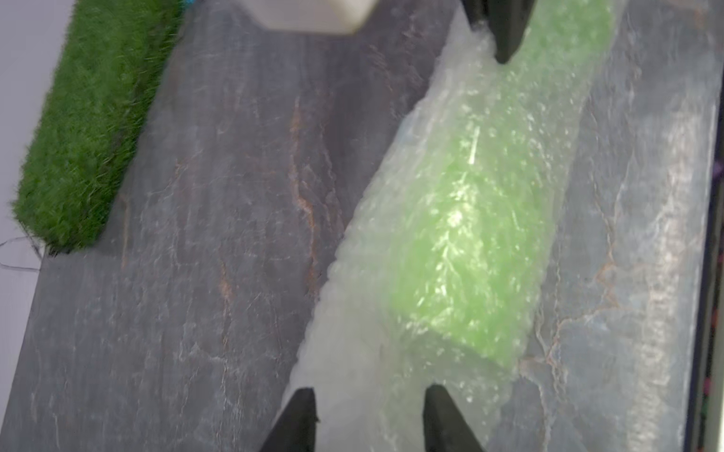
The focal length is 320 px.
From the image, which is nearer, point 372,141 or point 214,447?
point 372,141

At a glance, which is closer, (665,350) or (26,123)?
(665,350)

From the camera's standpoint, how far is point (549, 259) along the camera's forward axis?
0.202 m

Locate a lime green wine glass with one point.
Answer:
[471,240]

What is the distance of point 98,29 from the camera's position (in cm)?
39.5

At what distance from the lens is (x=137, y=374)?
0.350 metres

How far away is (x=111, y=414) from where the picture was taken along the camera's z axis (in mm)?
359

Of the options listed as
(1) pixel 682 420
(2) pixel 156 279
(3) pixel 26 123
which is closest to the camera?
(1) pixel 682 420

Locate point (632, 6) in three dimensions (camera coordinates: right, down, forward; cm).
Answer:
(17.2, -13.1, 20.0)

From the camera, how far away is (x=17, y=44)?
44.0 cm

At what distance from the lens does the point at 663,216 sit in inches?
7.14

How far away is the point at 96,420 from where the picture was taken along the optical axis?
0.368m

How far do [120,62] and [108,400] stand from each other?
1.206 feet

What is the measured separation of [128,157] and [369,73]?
1.067 feet

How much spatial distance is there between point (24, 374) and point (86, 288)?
0.555 feet

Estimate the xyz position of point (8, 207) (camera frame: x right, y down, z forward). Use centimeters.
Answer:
(-49.8, -2.5, 45.2)

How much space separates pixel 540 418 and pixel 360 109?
0.802ft

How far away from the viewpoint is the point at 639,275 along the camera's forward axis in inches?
7.17
